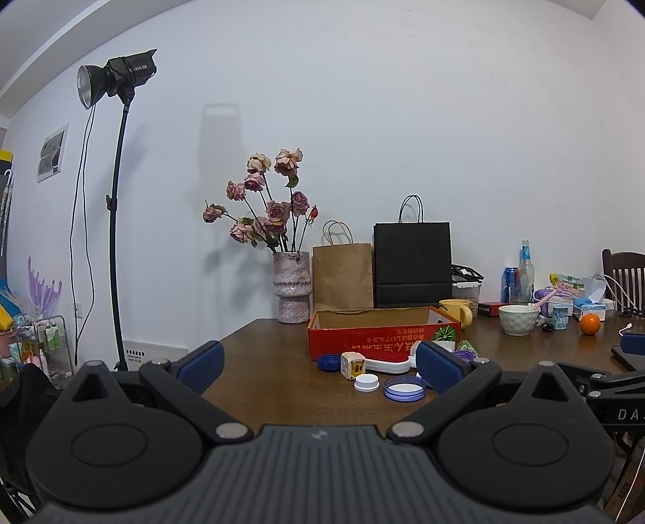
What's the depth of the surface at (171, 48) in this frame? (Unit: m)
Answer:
About 1.157 metres from the camera.
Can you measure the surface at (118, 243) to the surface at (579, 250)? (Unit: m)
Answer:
I'd say 2.113 metres.
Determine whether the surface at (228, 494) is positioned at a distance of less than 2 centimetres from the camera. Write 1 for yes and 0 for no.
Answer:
0
